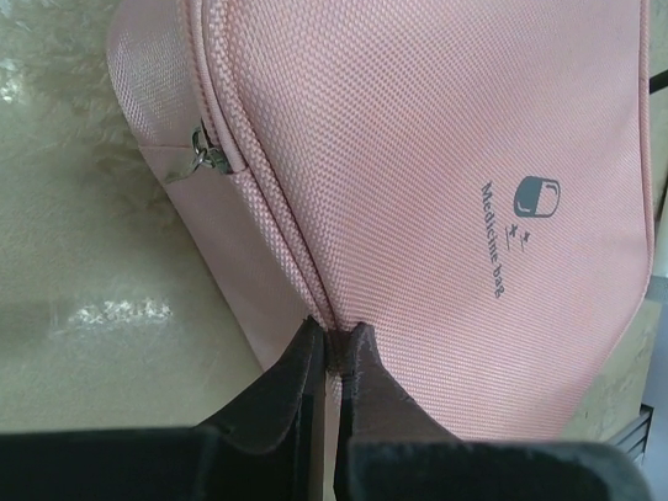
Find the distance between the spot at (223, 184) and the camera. 12 centimeters
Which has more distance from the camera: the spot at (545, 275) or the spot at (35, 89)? the spot at (545, 275)
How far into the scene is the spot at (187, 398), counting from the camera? 21 centimeters
